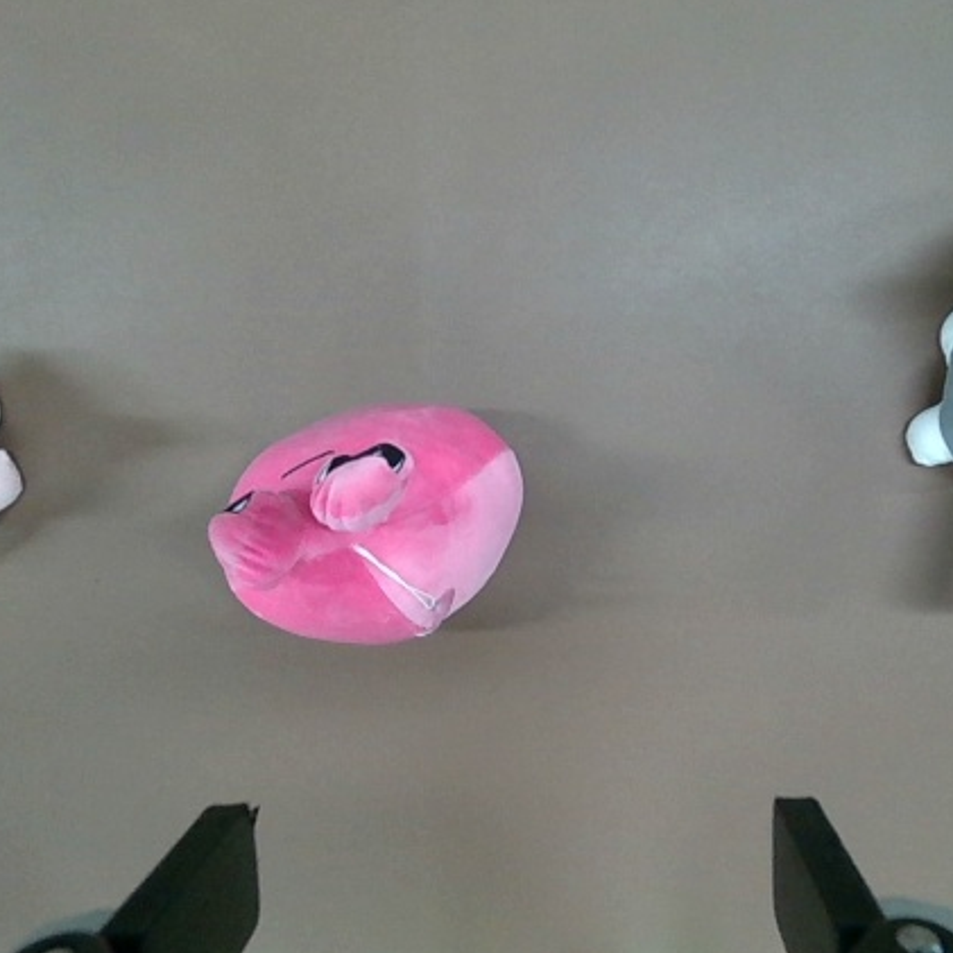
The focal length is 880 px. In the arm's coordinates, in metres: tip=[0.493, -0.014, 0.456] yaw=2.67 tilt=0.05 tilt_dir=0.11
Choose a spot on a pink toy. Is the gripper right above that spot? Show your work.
Pink toy: at (358, 533)
Where the gripper would land: (580, 486)
Offset right in the image ~ -0.115 m
Offset up in the image ~ -0.003 m
Image right, in the arm's axes = (cos(yaw), sin(yaw)) = (cos(2.67), sin(2.67)) = (-0.891, 0.454)
Image up, in the arm's axes = (-sin(yaw), cos(yaw)) = (-0.454, -0.891)
Move = offset right * image right + offset up * image up = -0.115 * (-0.891, 0.454) + (-0.003) * (-0.454, -0.891) = (0.104, -0.050) m
Target = tip + move = (0.493, -0.014) + (0.104, -0.050) = (0.597, -0.064) m
Length of the move = sqrt(0.104**2 + (-0.050)**2) = 0.115 m
Lined up (within 0.02 m)? 0.115 >= 0.02, so no
